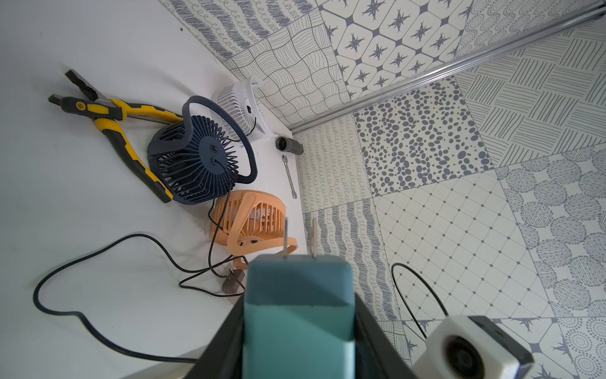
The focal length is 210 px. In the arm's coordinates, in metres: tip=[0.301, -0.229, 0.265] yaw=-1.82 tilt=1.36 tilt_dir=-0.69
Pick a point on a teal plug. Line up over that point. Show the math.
Teal plug: at (298, 295)
Going straight down, the gripper lands at: (41, 326)
Offset right in the image ≈ -0.022 m (as if seen from straight overhead; perspective puts the point's pixel right of the landing spot)
Offset up in the image ≈ 0.000 m
Image right, in the arm's axes = (cos(yaw), sin(yaw)) = (cos(-1.82), sin(-1.82)) = (-0.247, -0.969)
Image up, in the arm's axes = (-sin(yaw), cos(yaw)) = (0.969, -0.247)
Move = offset right × image right + offset up × image up = -0.022 × (-0.247, -0.969) + 0.000 × (0.969, -0.247) = (0.005, 0.021) m
Goal = tip + move = (0.301, -0.229) + (0.005, 0.021) = (0.306, -0.208) m
Length of the move = √(0.005² + 0.021²) = 0.022 m
Lined up to begin with (within 0.02 m)? 0.022 ≥ 0.02, so no
